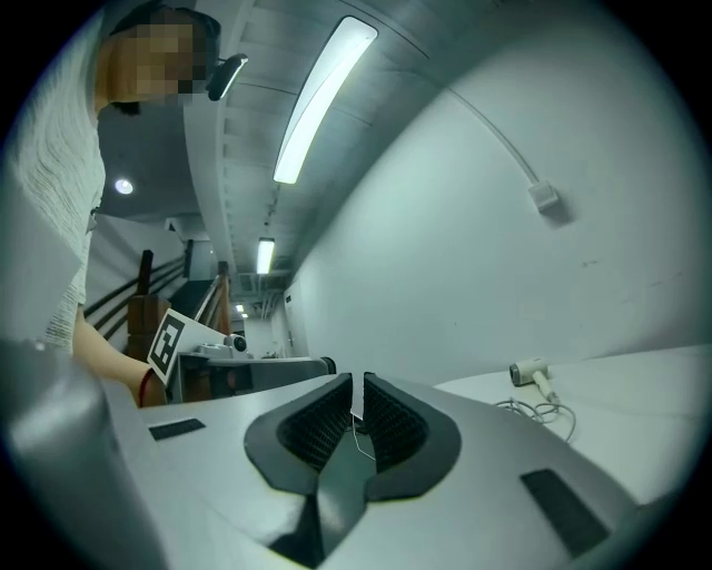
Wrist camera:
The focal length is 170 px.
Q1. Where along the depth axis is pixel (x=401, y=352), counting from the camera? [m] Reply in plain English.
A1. Measured from the camera, pixel (x=401, y=352) is 0.96m away.

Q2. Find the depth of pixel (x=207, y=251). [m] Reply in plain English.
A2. In camera coordinates, pixel (x=207, y=251) has a depth of 3.27m.

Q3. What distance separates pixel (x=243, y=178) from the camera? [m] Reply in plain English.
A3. In this image, the depth of pixel (x=243, y=178) is roughly 1.26m.

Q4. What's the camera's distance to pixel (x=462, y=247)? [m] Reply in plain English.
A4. The depth at pixel (x=462, y=247) is 0.65m.

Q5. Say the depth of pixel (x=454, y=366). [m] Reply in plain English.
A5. From where the picture was taken, pixel (x=454, y=366) is about 0.69m away.

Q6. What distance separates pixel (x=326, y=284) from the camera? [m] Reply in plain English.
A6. The depth at pixel (x=326, y=284) is 1.78m.

